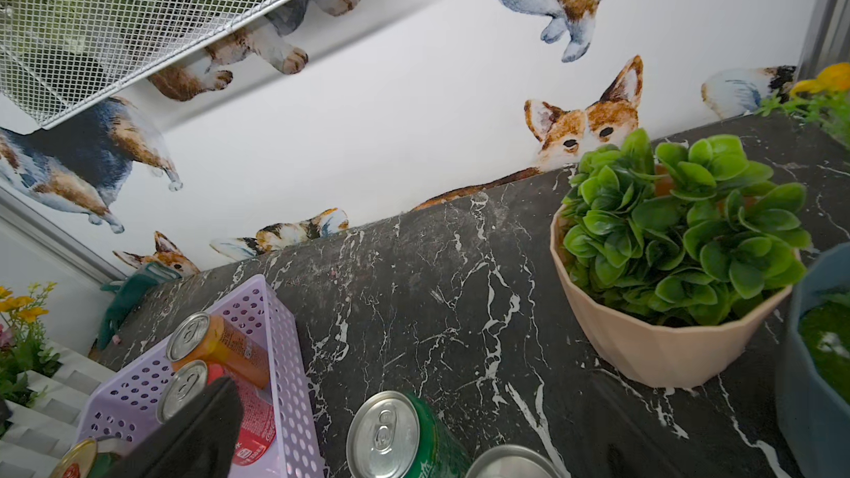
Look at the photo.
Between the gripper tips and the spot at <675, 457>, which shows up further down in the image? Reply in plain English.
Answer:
In the image, the spot at <675, 457> appears further down.
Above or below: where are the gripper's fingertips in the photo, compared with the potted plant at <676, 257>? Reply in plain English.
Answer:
The gripper's fingertips appear below the potted plant at <676, 257> in the photo.
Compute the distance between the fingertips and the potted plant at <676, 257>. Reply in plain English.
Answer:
I'd put it at 19.3 centimeters.
